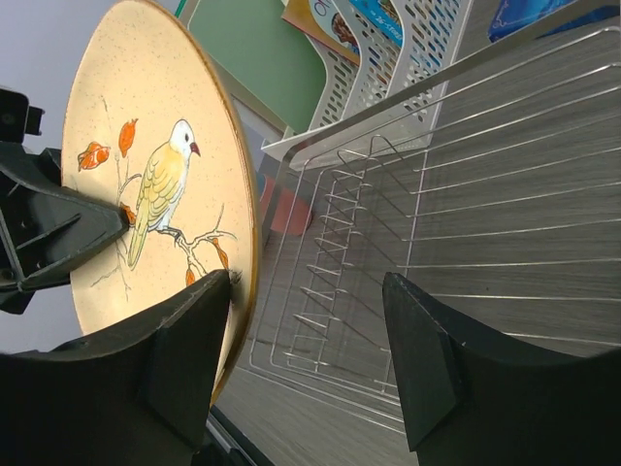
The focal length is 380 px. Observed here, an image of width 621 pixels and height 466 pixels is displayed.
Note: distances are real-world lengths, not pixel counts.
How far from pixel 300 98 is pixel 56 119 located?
1.571 feet

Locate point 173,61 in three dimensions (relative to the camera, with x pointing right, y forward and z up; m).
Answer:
(-0.058, 0.159, 0.072)

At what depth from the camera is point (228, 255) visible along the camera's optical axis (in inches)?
5.93

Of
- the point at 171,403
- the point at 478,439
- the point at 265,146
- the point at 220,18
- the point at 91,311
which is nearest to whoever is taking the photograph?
the point at 478,439

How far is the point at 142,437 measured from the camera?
0.076 metres

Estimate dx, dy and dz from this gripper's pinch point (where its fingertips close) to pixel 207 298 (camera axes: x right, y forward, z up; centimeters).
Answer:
(-2.9, -3.3, -0.2)

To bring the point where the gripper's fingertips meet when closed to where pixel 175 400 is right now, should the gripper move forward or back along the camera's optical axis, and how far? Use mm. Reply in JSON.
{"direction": "back", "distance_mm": 58}

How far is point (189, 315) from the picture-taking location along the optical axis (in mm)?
101

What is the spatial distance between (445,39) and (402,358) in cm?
50.7

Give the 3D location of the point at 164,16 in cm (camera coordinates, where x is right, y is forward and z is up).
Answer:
(-5.9, 15.2, 8.7)

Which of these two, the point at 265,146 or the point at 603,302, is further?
the point at 265,146

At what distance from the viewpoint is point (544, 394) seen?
0.160 feet

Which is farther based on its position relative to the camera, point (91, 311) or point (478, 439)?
point (91, 311)

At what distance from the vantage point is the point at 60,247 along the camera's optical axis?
0.240 m

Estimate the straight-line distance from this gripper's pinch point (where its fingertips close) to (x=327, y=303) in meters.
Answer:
0.383

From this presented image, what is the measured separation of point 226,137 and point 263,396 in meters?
0.496

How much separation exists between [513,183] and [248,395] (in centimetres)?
47.1

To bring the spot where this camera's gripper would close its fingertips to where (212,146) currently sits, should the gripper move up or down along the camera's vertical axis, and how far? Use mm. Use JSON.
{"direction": "up", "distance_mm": 52}

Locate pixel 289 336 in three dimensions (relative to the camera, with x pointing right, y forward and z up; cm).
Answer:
(-3.3, 55.9, -15.3)

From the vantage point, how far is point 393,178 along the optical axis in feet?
1.627

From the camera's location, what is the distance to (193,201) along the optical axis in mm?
167

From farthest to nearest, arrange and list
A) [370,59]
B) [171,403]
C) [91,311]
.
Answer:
[370,59]
[91,311]
[171,403]

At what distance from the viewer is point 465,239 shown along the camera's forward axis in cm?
38.9

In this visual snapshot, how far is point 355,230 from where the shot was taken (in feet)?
1.757

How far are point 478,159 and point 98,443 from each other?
1.406ft

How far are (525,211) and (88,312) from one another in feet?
1.189

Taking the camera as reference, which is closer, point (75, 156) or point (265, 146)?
point (75, 156)
